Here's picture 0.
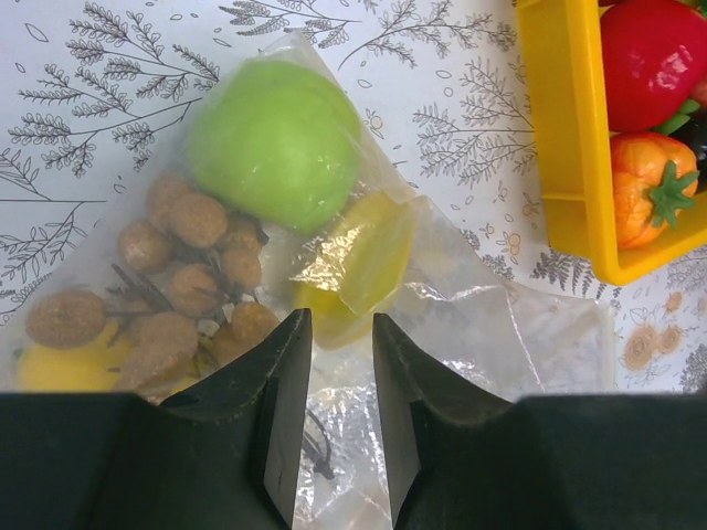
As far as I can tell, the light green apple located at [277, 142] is 17.5 centimetres from the camera.
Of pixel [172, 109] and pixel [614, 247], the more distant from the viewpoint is pixel [614, 247].
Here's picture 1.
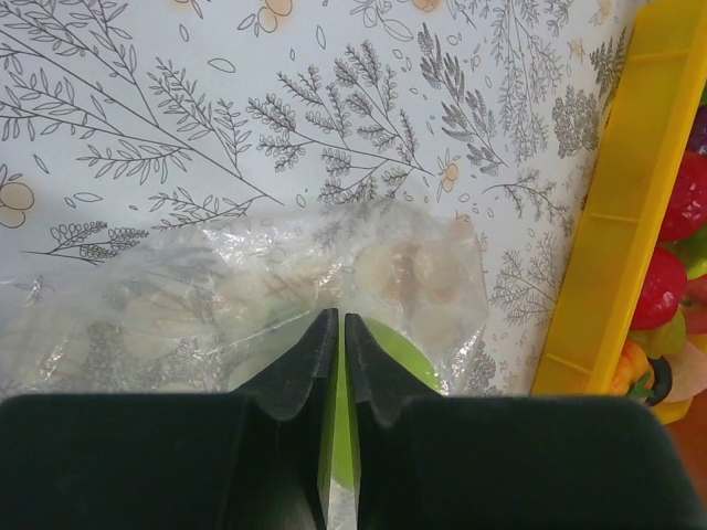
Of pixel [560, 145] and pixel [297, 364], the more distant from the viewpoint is pixel [560, 145].
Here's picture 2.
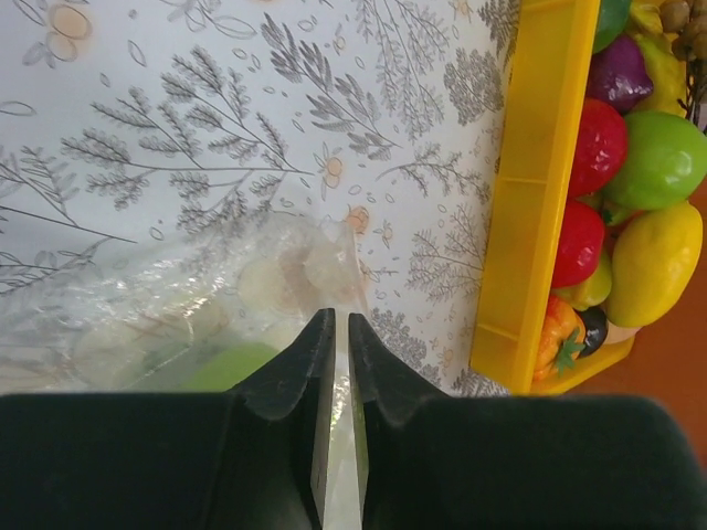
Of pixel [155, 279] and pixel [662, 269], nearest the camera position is pixel [155, 279].
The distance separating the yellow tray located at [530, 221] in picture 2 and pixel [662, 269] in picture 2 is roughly 13.4 centimetres.
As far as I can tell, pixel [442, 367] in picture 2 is 37.0 centimetres from the camera.
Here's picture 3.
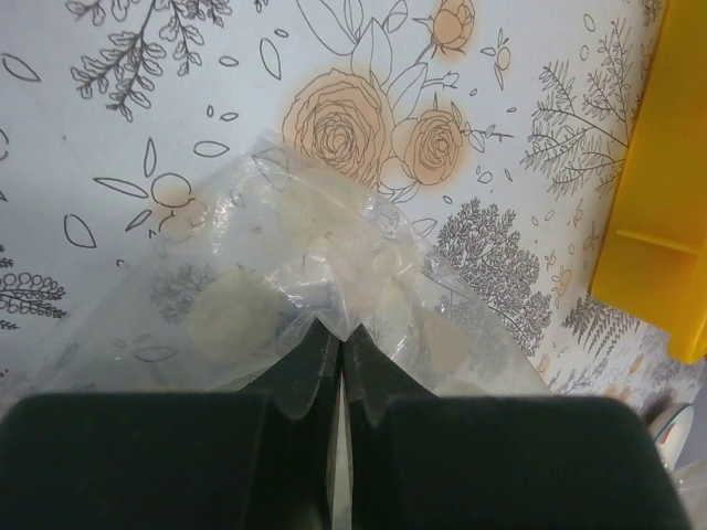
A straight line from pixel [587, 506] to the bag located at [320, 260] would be 11.5 centimetres long.
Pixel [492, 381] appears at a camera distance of 23.5 centimetres.
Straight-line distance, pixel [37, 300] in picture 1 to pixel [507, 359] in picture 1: 32.4 centimetres.
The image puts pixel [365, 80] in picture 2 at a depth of 25.4 centimetres.
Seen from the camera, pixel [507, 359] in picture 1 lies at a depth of 35.7 centimetres.
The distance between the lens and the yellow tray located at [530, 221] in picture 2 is 32.8 centimetres.
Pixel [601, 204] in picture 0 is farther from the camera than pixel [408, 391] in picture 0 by 17.9 centimetres.
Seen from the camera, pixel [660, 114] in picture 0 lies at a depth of 26.5 centimetres.
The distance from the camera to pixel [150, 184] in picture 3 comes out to 10.3 centimetres.
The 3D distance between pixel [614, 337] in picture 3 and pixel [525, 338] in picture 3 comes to 13.7 centimetres.
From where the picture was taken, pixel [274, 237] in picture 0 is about 19.3 centimetres away.
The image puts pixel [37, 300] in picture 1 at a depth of 16.3 centimetres.
